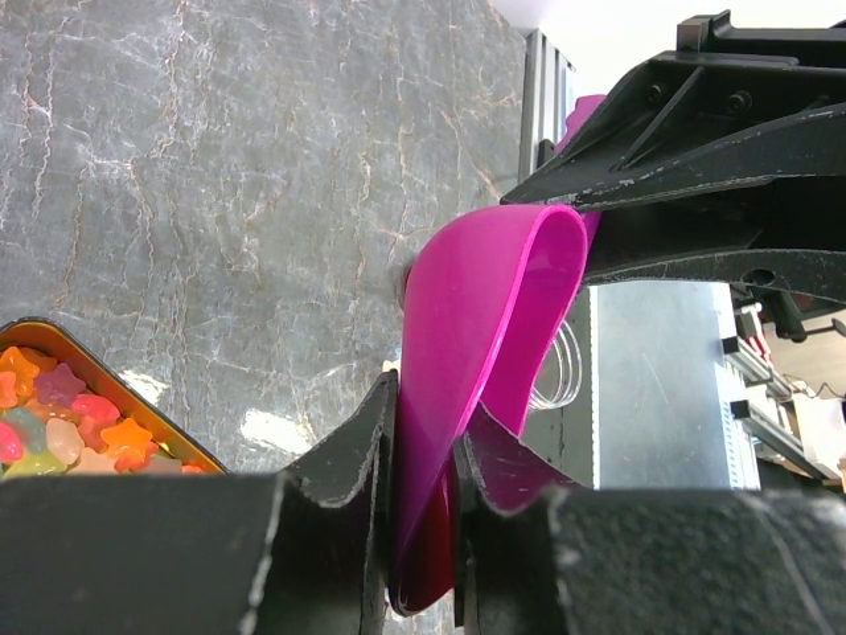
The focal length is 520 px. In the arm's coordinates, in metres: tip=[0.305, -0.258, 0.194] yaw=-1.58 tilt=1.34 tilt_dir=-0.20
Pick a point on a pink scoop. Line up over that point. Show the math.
Pink scoop: at (492, 287)
Spot straight below the gripper: (215, 454)
Offset right in the picture ≈ -0.009 m (measured in the arm's xy plane; from this camera angle, the point appears right of the landing spot)
Offset up in the picture ≈ 0.014 m
Picture right, in the arm's axes = (cos(yaw), sin(yaw)) = (cos(-1.58), sin(-1.58)) = (-0.009, -1.000)
Picture up, in the arm's axes = (-sin(yaw), cos(yaw)) = (1.000, -0.009)
Move = offset right · picture right + offset up · picture up = -0.009 · (-0.009, -1.000) + 0.014 · (1.000, -0.009) = (0.014, 0.009) m
Goal = tip + move = (0.305, -0.258) + (0.014, 0.009) = (0.319, -0.249) m
Length of the move = √(0.014² + 0.009²) = 0.017 m
Lined up already (within 0.02 m)? 0.017 < 0.02, so yes
